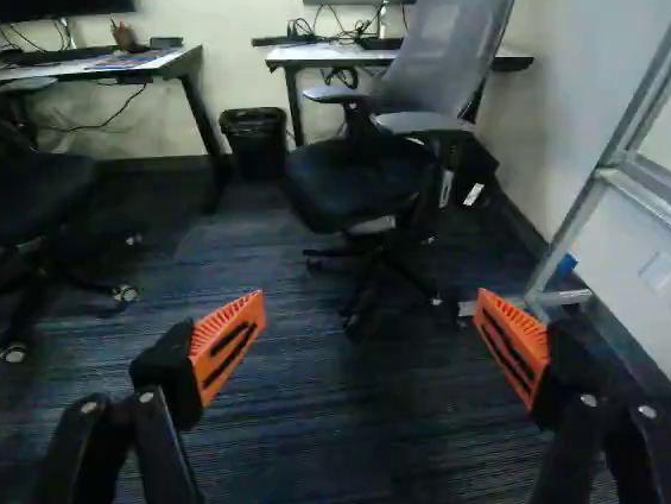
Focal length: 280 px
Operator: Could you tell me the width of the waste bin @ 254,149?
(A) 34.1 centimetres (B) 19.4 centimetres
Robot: A
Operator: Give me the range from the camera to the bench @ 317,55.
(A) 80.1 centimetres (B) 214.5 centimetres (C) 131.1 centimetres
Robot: C
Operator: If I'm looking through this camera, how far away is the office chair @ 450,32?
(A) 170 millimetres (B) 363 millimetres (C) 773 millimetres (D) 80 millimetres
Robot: C
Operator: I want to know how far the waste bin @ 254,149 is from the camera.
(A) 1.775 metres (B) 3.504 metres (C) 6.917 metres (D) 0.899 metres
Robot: A
